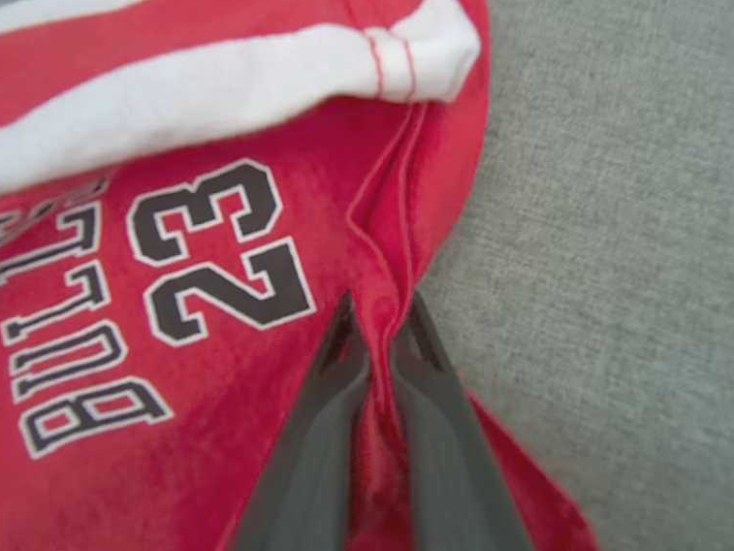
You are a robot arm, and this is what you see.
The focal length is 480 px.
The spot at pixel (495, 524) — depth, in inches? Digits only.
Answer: 2.2
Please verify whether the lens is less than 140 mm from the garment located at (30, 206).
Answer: yes
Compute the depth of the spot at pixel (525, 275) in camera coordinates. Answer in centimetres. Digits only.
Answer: 9.6
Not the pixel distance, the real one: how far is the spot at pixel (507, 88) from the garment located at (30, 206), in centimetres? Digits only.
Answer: 10.2
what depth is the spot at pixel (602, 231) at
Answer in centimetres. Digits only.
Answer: 9.7
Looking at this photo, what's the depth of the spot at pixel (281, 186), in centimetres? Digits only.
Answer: 9.8
